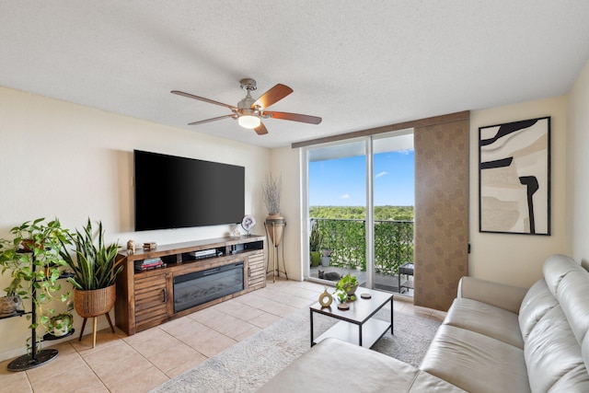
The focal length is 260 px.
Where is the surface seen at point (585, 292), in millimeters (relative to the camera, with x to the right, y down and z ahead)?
(1490, 490, 1352)

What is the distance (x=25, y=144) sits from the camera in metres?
2.49

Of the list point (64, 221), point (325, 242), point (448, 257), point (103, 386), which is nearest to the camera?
point (103, 386)

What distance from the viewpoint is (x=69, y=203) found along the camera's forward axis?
274cm

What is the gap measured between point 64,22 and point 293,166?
11.5ft

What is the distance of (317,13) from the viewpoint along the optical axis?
1.47 meters

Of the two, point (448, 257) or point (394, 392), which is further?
point (448, 257)

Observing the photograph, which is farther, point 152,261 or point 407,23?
point 152,261

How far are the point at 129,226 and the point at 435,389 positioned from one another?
11.0 ft

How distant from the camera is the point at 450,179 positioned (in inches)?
125

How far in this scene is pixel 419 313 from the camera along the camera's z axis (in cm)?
321

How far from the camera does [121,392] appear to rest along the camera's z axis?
194 cm

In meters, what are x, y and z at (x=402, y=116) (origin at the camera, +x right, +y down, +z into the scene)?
(1.32, -0.98, 3.23)

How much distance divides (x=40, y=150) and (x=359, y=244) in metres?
4.31

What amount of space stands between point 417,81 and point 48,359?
402 centimetres

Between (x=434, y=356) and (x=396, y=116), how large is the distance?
2.57m

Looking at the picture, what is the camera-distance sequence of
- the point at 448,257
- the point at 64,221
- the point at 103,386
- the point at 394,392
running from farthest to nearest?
1. the point at 448,257
2. the point at 64,221
3. the point at 103,386
4. the point at 394,392

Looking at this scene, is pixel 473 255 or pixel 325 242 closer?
pixel 473 255

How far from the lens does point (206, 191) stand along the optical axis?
3.88 meters

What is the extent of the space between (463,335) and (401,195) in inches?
91.0

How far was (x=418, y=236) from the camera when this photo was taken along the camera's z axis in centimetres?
339

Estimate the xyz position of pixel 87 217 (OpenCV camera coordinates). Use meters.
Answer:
(-2.24, 0.23, 2.87)

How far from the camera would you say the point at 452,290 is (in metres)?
3.17
